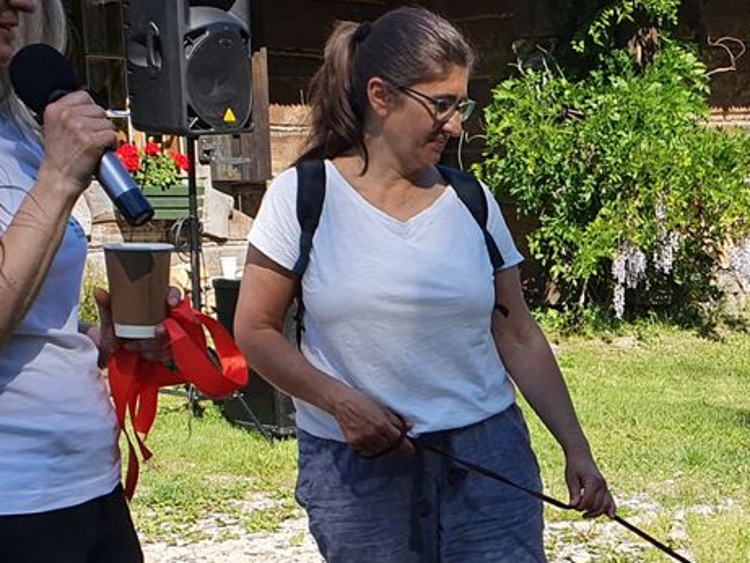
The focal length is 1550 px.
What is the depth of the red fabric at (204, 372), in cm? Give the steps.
Edge pixels: (122, 481), (246, 360)
Actual size ≈ 31.5 cm
Size in the image = √((246 - 122)² + (481 - 360)²) = 173 px
Depth = focal length · actual size / size in the image = 1550 · 31.5 / 173 = 282.2 cm
